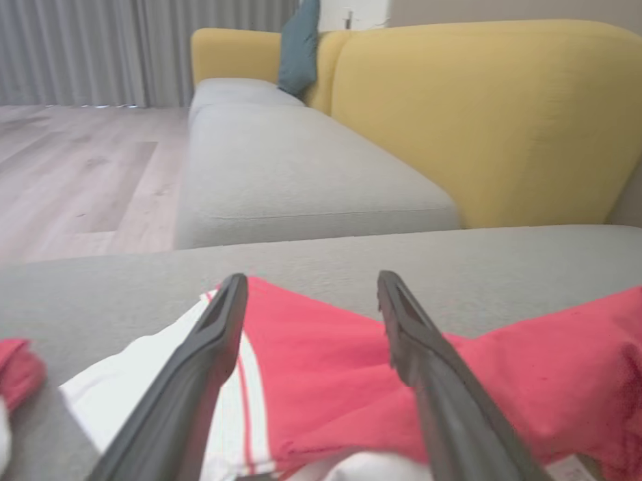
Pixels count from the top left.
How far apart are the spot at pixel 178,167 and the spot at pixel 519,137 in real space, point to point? 1.621 m
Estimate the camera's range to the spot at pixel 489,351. 0.181 m
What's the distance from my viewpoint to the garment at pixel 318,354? 0.236 m
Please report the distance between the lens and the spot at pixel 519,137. 0.621 m
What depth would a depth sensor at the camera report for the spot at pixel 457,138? 0.761 m
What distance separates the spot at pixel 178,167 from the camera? 1.772 m
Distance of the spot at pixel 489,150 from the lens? 0.678 m
